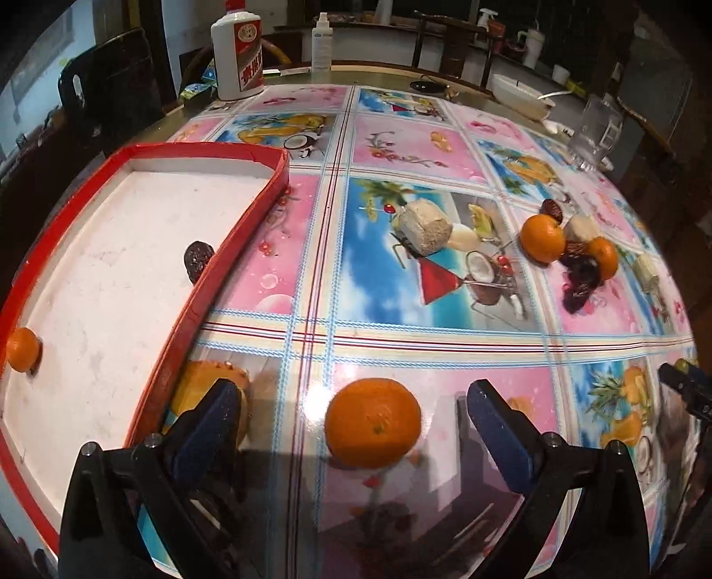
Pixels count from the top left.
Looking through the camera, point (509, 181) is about 0.23 metres away.
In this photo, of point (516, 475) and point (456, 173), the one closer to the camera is point (516, 475).
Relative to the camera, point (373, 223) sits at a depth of 0.17 metres.
